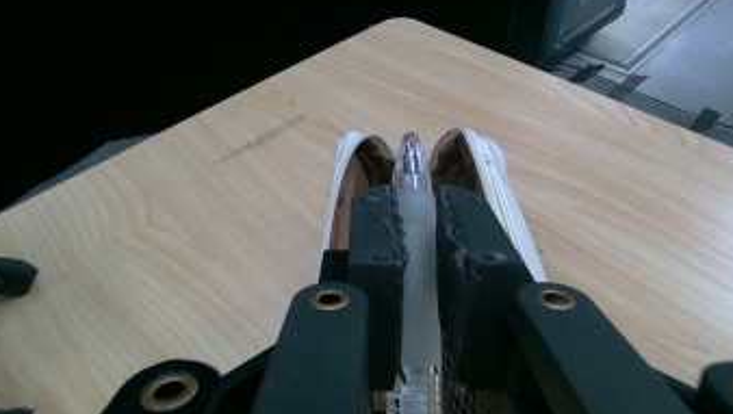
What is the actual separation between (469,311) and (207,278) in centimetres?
25.2

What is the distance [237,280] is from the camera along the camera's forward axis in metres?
0.297

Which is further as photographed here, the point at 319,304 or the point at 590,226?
the point at 590,226

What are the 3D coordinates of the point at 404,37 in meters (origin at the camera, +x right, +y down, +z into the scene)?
(0.040, -0.179, 0.494)

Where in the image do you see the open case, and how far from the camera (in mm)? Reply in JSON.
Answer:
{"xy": [504, 198], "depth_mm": 180}

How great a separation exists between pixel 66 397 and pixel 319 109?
10.75 inches

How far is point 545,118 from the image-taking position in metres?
0.389

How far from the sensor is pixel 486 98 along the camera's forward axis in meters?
0.413

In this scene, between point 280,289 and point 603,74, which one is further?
point 603,74

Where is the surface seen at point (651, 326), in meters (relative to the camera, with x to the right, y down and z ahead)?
(0.159, 0.066, 0.258)

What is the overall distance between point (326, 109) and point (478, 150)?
0.803ft

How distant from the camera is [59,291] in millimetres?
300

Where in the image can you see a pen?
(413, 176)

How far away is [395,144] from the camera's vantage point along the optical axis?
37.6 cm

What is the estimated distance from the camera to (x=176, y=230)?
328mm

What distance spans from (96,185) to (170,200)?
6.6cm

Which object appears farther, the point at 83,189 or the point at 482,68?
the point at 482,68

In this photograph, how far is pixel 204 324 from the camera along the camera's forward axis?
27.7cm

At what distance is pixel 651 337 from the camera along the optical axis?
0.255m
